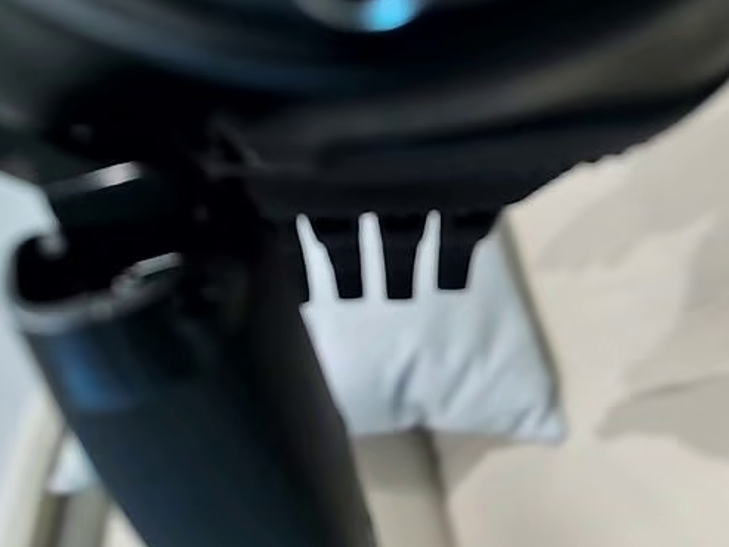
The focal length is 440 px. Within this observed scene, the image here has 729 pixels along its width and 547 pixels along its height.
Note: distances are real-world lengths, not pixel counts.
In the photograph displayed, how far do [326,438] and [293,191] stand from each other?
0.137ft

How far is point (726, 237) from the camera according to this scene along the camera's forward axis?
9.56 inches

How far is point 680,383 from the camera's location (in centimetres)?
24.9

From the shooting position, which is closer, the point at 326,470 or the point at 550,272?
the point at 326,470

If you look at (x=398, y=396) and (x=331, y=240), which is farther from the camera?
(x=398, y=396)

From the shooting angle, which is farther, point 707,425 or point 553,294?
point 553,294

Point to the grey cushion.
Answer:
[423, 354]

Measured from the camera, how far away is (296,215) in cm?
7.6

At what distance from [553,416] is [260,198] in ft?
1.042

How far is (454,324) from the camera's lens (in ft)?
1.127

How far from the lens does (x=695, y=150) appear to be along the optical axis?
0.890ft

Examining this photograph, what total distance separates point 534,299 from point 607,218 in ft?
0.284

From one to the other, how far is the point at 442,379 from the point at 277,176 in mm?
299

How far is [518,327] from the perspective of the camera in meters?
0.336

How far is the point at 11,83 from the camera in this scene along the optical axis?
0.174 ft

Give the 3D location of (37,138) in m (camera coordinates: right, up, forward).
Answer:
(-0.037, 0.015, 0.055)

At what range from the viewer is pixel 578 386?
316 millimetres

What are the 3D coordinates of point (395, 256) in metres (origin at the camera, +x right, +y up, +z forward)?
(0.011, 0.006, 0.150)
